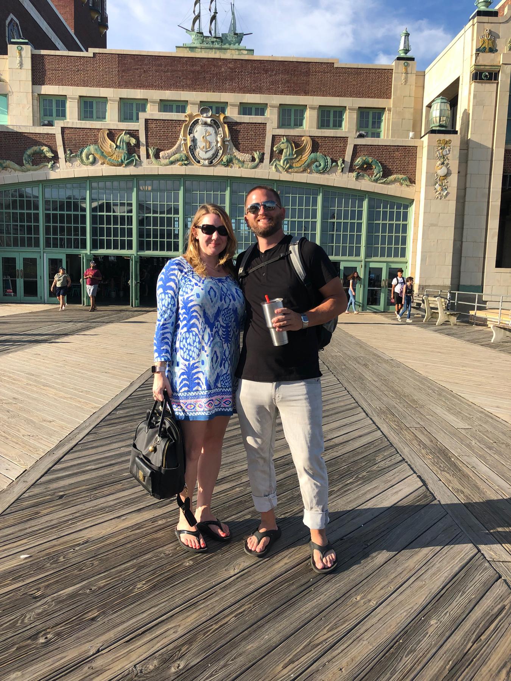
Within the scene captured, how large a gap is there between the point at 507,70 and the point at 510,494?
2090 cm

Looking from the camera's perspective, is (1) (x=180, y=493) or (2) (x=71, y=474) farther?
(2) (x=71, y=474)

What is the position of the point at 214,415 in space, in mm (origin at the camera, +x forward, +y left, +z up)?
(2709, 227, -416)

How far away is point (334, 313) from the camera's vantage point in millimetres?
2572

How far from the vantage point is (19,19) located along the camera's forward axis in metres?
26.4

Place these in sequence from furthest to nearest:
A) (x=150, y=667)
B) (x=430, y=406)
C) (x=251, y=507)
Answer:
(x=430, y=406) → (x=251, y=507) → (x=150, y=667)

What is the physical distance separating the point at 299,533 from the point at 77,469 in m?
1.98

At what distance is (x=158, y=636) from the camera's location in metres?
2.16

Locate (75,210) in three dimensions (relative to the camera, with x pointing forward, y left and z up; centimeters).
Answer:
(2062, 765, 551)

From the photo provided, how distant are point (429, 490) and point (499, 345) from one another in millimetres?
9129

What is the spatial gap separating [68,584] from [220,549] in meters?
0.83

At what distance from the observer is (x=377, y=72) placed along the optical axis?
74.0 ft

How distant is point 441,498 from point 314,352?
5.71 feet

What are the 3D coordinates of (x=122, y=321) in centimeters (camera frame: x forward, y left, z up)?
(1511, 412, 58)

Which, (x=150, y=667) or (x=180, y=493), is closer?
(x=150, y=667)

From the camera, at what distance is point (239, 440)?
189 inches

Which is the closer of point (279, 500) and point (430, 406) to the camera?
point (279, 500)

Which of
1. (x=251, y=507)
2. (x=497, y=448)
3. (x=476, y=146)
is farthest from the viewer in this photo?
(x=476, y=146)

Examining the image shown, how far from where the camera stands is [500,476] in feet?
13.0

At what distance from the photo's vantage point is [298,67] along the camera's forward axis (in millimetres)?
22609

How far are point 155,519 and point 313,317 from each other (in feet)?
5.74

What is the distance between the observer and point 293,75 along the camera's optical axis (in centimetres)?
2266

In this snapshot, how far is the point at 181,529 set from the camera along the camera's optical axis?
2895 mm
